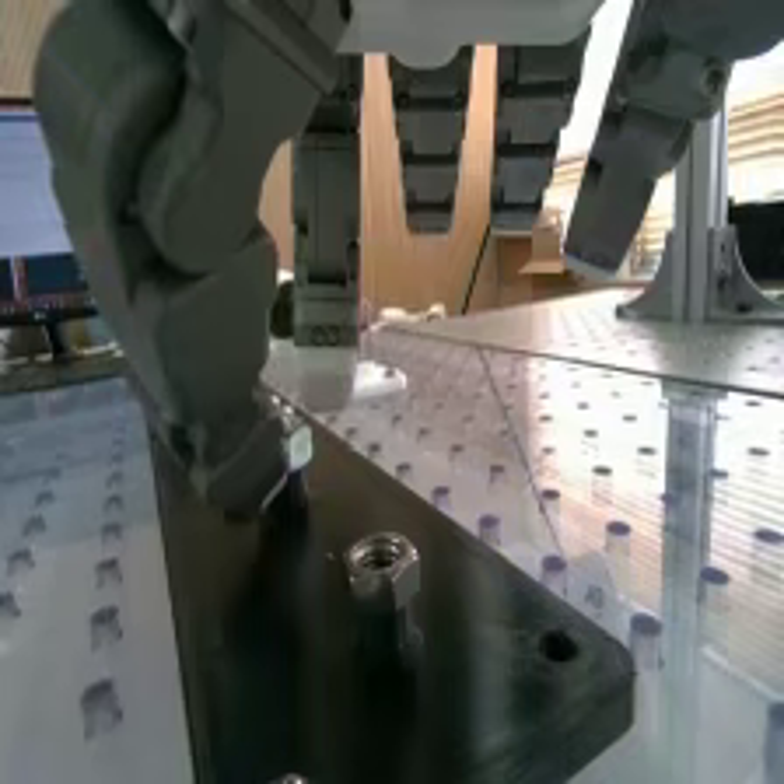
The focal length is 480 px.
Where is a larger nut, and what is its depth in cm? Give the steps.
Location: (386, 572)
Opposite edges: (348, 572), (418, 572)
Apparent size = 418 - 348 = 70 px
Real size ≈ 1.2 cm
Depth = focal length · real size / apparent size = 480 · 1.2 / 70 = 8.2 cm
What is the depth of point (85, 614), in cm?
11.8
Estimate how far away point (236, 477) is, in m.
0.097
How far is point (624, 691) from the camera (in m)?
0.077
